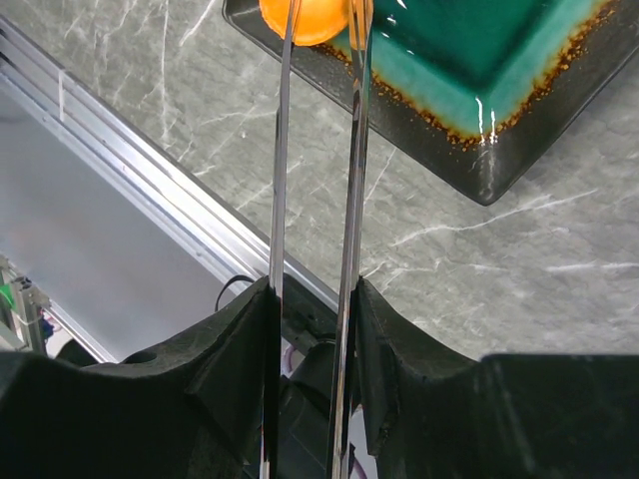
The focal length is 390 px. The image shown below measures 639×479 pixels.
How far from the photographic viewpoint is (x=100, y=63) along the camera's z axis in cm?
36.1

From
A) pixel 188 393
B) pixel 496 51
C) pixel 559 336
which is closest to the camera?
pixel 188 393

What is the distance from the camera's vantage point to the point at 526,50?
0.188 meters

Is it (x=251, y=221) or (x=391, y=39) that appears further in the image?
(x=251, y=221)

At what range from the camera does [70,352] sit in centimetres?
94.1

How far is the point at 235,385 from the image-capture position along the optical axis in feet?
0.301

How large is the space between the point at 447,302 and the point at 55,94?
451 millimetres

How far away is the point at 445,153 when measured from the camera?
0.222 meters

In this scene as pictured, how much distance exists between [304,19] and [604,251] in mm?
210

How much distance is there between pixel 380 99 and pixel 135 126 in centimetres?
26.5

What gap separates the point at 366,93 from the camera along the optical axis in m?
0.160

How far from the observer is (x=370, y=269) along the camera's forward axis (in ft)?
1.034

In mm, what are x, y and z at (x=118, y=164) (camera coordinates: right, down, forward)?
(-224, -79, 419)

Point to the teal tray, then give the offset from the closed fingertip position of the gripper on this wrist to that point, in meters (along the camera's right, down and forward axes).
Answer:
(469,140), offset (0.084, -0.072, 0.065)

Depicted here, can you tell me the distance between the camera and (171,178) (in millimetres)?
387

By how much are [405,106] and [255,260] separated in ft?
0.712

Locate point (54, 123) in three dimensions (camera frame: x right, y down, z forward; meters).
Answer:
(-0.311, -0.130, 0.443)

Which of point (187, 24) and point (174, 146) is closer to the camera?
point (187, 24)
